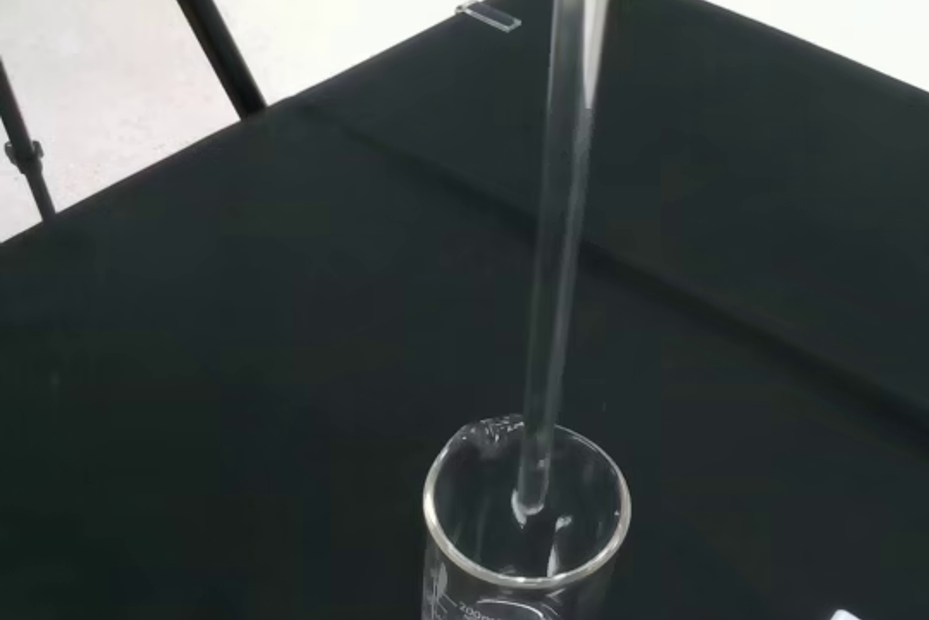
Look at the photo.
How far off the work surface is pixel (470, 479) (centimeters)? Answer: 8
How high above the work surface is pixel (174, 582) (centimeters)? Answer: 0
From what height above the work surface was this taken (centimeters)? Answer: 36
